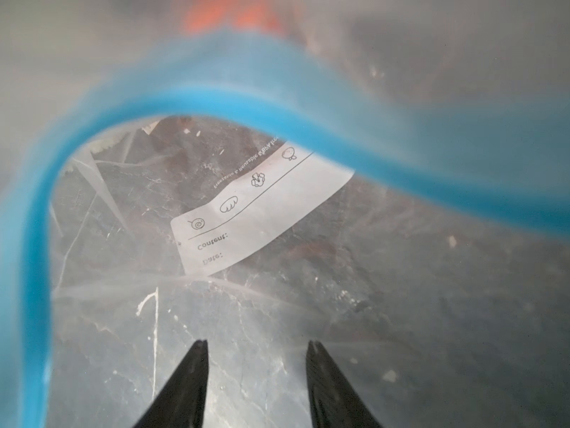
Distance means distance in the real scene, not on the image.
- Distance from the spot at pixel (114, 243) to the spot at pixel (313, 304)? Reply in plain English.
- The 3D distance between the spot at pixel (313, 304) and the spot at pixel (114, 243) comes to 16.8 cm.
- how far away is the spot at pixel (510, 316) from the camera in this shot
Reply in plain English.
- The image puts the spot at pixel (510, 316) at a depth of 11.5 cm.
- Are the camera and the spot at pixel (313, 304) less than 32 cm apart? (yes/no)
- Yes.
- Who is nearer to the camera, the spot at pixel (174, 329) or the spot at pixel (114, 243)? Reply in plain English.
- Of the spot at pixel (174, 329) and the spot at pixel (114, 243), the one in front from the camera's view is the spot at pixel (174, 329).
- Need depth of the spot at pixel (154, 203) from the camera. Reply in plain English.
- The z-distance from the camera to the spot at pixel (154, 203) is 18.5 cm.
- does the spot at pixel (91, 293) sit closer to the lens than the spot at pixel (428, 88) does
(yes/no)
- No.
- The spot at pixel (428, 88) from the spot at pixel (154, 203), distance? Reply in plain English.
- The 3D distance between the spot at pixel (428, 88) and the spot at pixel (154, 203) comes to 20.4 cm.
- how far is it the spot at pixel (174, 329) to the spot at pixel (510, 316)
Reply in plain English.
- The estimated distance from the spot at pixel (510, 316) to the spot at pixel (174, 329) is 17.8 cm.
